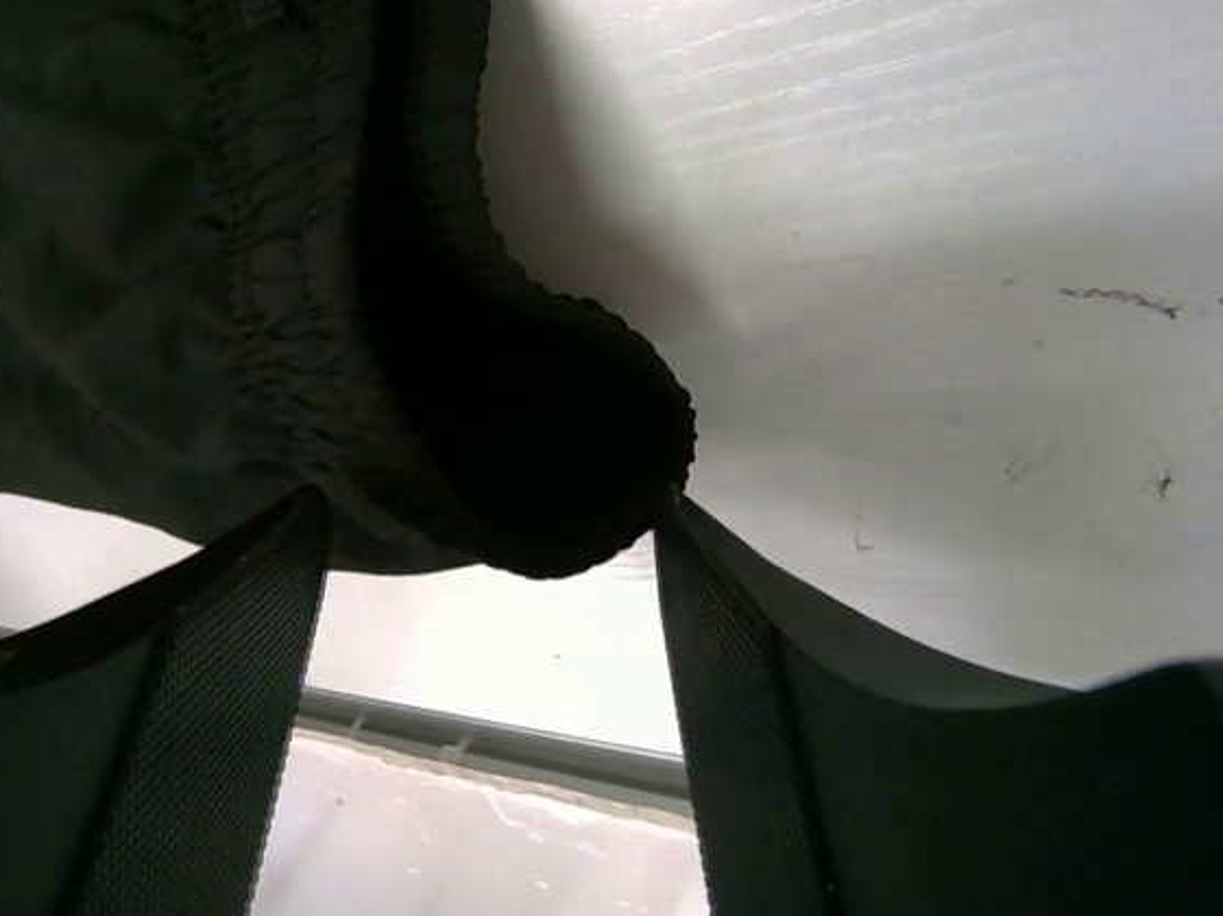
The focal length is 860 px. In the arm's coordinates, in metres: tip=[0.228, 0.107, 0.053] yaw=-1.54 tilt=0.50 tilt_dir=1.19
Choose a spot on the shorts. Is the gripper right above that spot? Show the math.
Shorts: at (286, 306)
Spot straight below the gripper: (489, 500)
Offset right in the image ≈ -0.039 m
Offset up in the image ≈ 0.028 m
Image right, in the arm's axes = (cos(yaw), sin(yaw)) = (cos(-1.54), sin(-1.54)) = (0.031, -1.000)
Image up, in the arm's axes = (-sin(yaw), cos(yaw)) = (1.000, 0.031)
Move = offset right × image right + offset up × image up = -0.039 × (0.031, -1.000) + 0.028 × (1.000, 0.031) = (0.027, 0.040) m
Target = tip + move = (0.228, 0.107) + (0.027, 0.040) = (0.255, 0.147) m
Distance to move = √(0.027² + 0.040²) = 0.048 m
Lined up (within 0.02 m)? 0.048 ≥ 0.02, so no
